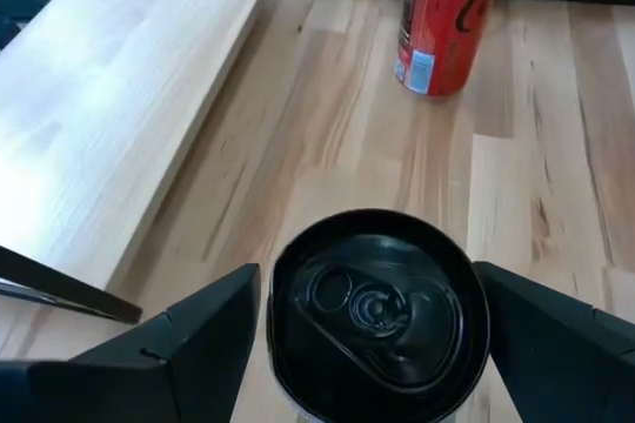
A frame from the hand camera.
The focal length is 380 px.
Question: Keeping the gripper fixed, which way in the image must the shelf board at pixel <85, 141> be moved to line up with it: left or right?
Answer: Right.

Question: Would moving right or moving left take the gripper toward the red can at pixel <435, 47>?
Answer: Right.

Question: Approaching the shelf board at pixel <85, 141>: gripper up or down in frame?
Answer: Up.

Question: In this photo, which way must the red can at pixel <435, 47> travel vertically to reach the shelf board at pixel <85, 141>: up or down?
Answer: Down.

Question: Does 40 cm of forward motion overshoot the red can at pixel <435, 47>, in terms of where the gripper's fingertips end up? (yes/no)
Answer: Yes.

